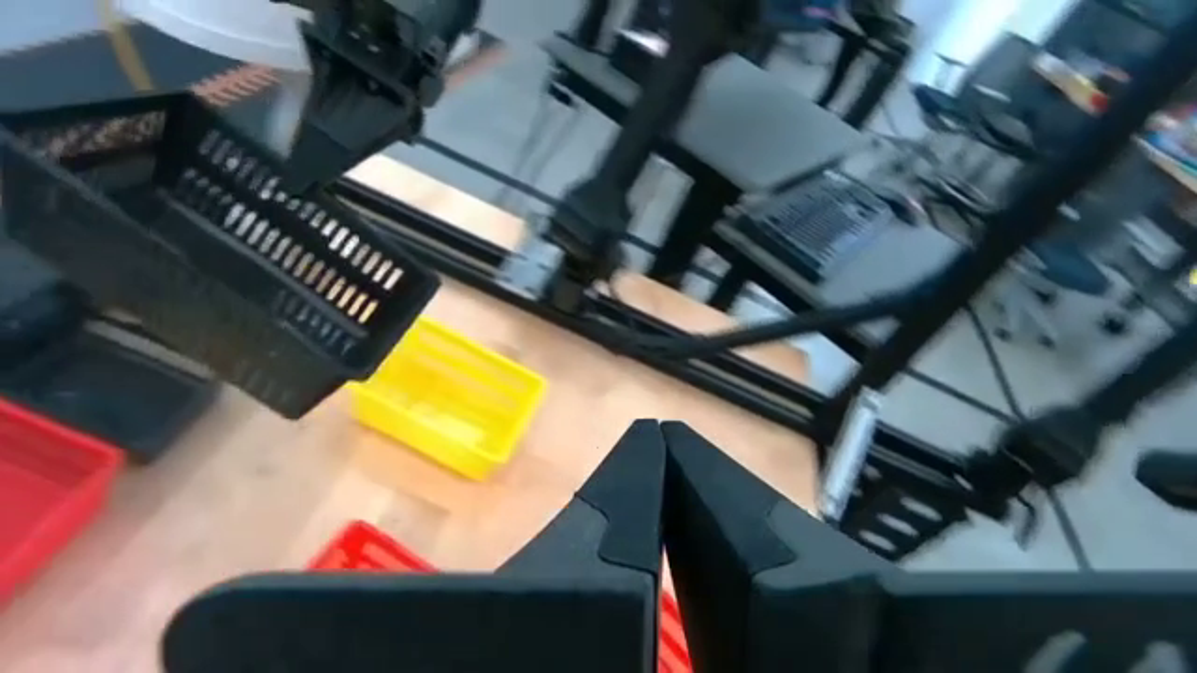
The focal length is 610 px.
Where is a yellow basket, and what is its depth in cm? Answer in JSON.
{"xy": [451, 399], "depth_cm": 59.5}
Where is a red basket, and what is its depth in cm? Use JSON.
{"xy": [363, 550], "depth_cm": 42.9}
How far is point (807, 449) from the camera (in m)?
0.743
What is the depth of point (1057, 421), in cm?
70.7
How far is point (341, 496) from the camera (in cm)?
48.9
